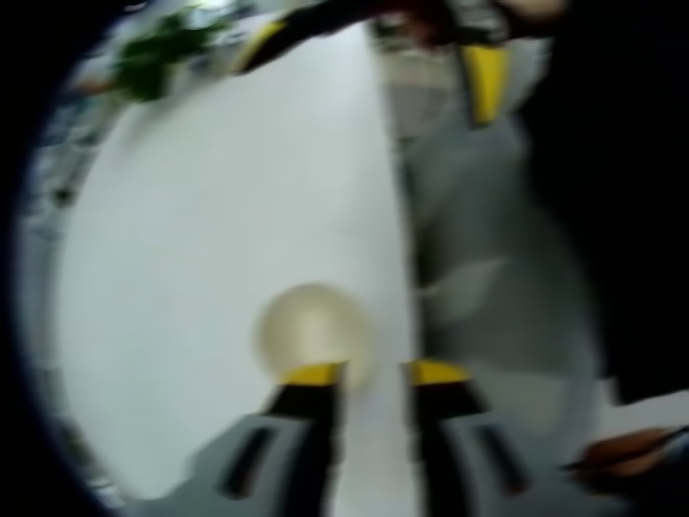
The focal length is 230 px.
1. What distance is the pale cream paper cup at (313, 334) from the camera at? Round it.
13 cm
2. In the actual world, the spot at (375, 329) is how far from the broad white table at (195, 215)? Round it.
29 cm
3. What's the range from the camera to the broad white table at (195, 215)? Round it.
25 cm
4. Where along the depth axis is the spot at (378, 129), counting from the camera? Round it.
32 cm
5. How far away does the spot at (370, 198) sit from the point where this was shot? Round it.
28 cm
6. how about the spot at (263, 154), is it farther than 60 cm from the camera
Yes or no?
no
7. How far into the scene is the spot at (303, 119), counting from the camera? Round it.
32 cm
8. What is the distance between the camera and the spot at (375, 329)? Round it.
24 cm
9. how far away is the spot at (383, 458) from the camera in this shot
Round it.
20 cm
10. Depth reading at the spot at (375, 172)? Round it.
29 cm
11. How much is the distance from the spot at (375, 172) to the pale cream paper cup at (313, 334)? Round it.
24 cm
